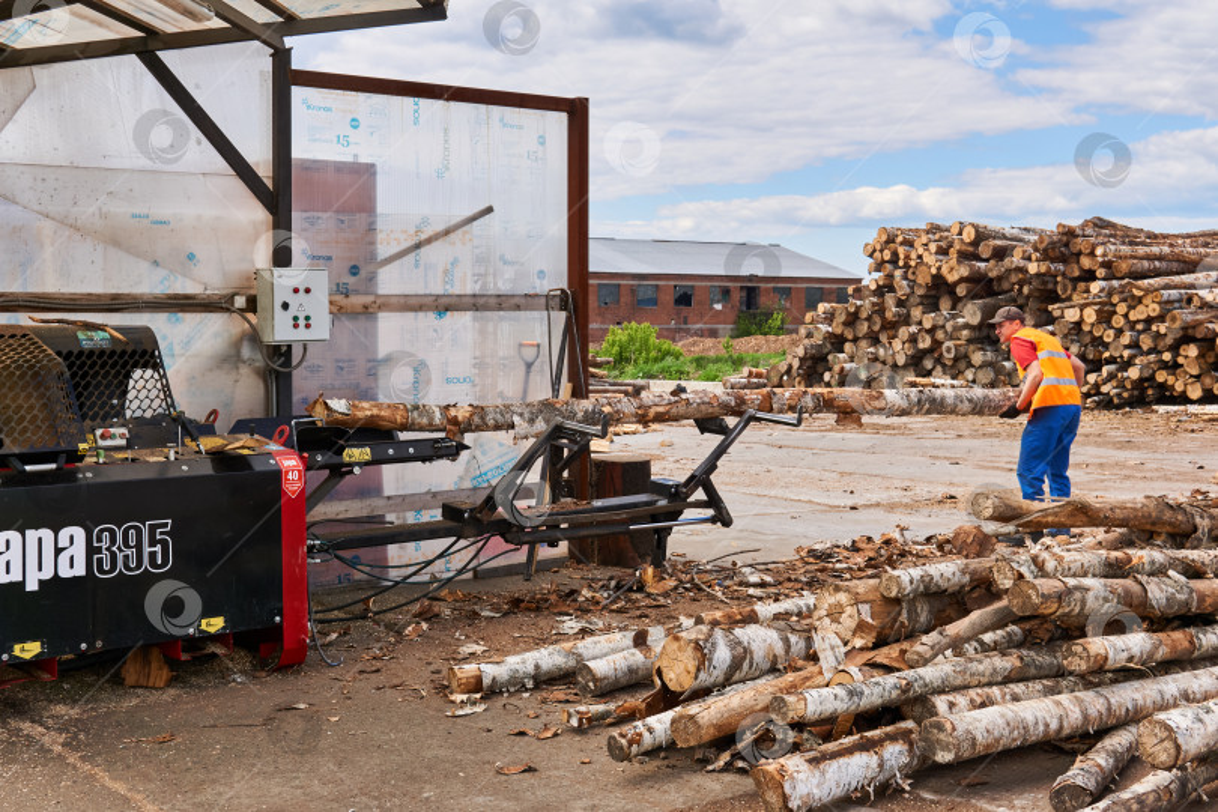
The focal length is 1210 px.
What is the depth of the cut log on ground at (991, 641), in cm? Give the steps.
Edge pixels: (950, 653), (1024, 633)
Real size ≈ 34.9 cm
Size in pixels = √((1024 - 950)² + (653 - 633)²) = 77 px
Depth = focal length · real size / size in pixels = 1210 · 34.9 / 77 = 548.4 cm
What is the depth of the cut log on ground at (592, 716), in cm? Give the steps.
Edge pixels: (561, 717), (616, 705)
Real size ≈ 26.7 cm
Size in pixels = √((616 - 561)² + (717 - 705)²) = 56 px
Depth = focal length · real size / size in pixels = 1210 · 26.7 / 56 = 576.9 cm
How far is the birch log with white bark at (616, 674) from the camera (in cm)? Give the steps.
Edge pixels: (575, 683), (655, 661)
Real size ≈ 40.9 cm
Size in pixels = √((655 - 575)² + (683 - 661)²) = 83 px
Depth = focal length · real size / size in pixels = 1210 · 40.9 / 83 = 596.3 cm
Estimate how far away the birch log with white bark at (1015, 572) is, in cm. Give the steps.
Edge pixels: (991, 571), (1040, 572)
Real size ≈ 21.6 cm
Size in pixels = √((1040 - 991)² + (572 - 571)²) = 49 px
Depth = focal length · real size / size in pixels = 1210 · 21.6 / 49 = 533.4 cm
